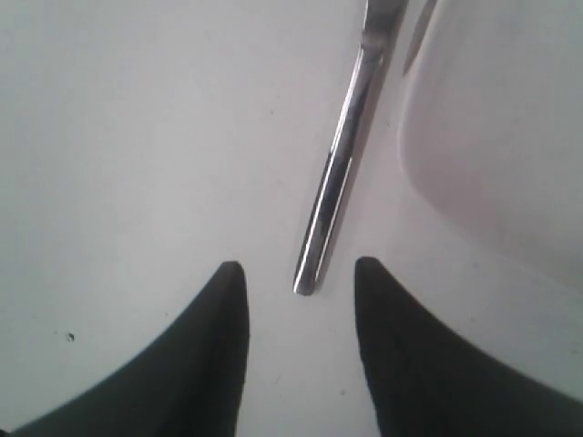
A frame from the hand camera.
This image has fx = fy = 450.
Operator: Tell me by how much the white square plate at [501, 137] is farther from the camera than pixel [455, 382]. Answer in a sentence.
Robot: My estimate is 3.9 inches.
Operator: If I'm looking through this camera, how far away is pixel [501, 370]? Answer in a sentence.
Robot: Pixel [501, 370] sits about 2.8 inches away.
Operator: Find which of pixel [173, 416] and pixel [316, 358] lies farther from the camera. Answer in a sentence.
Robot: Pixel [316, 358] is the more distant one.
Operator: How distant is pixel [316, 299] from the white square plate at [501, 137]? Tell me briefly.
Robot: 3.8 inches
